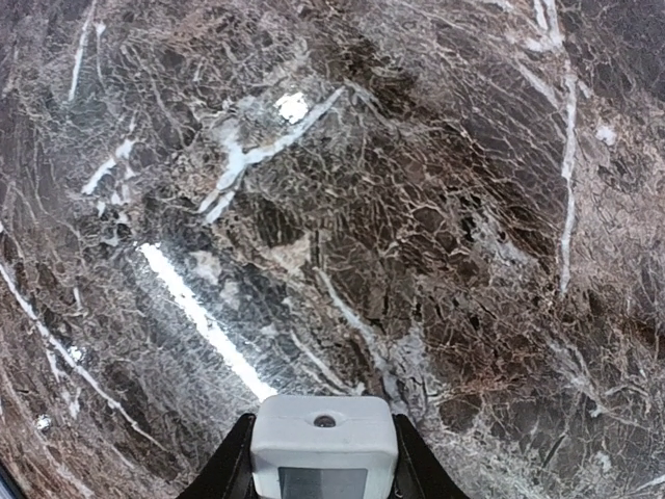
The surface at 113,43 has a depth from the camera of 13.7 centimeters.
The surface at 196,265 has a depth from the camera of 13.3 centimeters.
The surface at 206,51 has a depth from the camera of 12.6 centimeters.
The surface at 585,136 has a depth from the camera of 9.9 centimeters.
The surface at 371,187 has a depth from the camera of 11.7 centimeters.
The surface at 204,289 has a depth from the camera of 13.3 centimeters.
